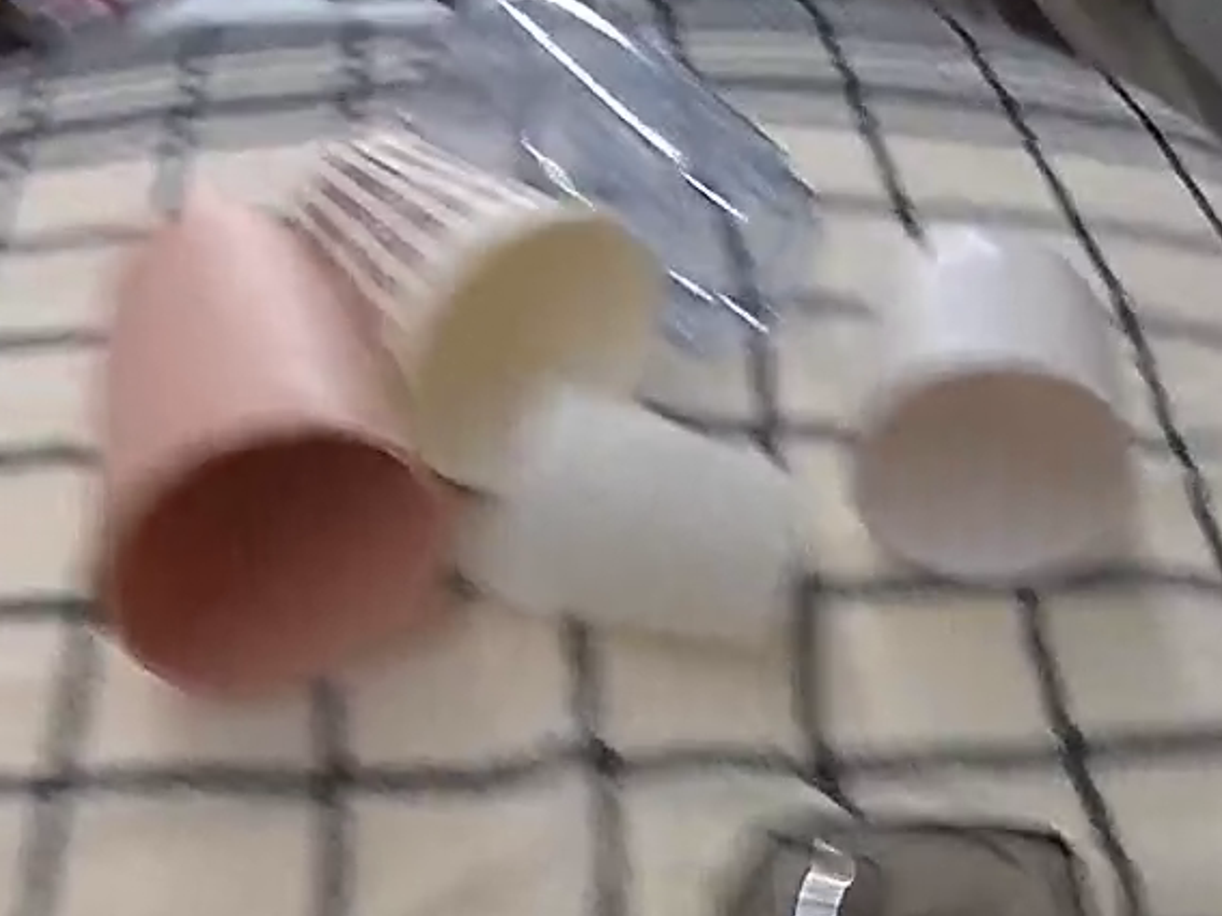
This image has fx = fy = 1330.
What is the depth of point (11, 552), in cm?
31.3
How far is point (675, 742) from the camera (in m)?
0.28
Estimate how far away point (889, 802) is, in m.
0.27
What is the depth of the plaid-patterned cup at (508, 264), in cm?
30.3
